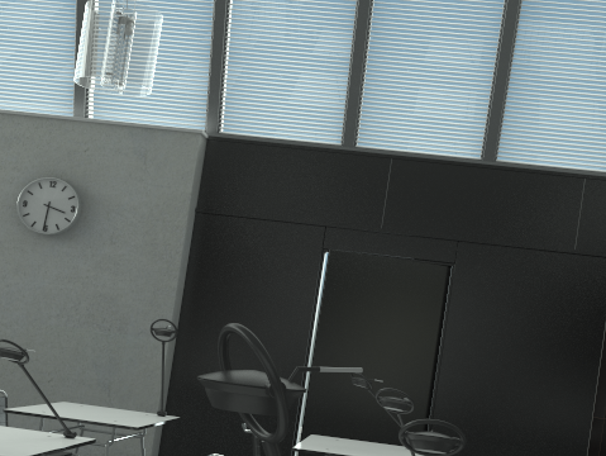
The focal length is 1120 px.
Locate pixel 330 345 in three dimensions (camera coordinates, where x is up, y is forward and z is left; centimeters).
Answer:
(-80, 765, -19)

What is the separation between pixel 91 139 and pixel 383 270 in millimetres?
2265

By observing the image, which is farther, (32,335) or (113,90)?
(32,335)

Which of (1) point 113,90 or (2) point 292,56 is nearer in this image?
(1) point 113,90

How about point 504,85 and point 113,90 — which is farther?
point 504,85

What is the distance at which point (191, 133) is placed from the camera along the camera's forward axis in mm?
7943

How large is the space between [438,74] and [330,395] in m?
2.34

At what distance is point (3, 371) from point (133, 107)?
211 cm

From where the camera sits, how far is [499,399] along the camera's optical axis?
25.2 ft

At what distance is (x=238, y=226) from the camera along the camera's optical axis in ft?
26.4

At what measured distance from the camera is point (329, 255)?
769 centimetres

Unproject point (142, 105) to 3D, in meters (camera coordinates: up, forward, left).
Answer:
(0.88, 8.19, 1.16)

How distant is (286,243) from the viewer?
798 centimetres

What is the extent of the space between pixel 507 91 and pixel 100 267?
3.07 m

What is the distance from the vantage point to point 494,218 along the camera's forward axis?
7818mm

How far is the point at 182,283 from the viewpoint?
7.97 metres

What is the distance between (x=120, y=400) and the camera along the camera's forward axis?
7.76 metres

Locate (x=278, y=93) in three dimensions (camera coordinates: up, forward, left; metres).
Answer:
(0.95, 8.00, 0.17)

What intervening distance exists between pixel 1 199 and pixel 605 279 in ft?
14.0

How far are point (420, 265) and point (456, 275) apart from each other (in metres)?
0.26

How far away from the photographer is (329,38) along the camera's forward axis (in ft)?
25.9
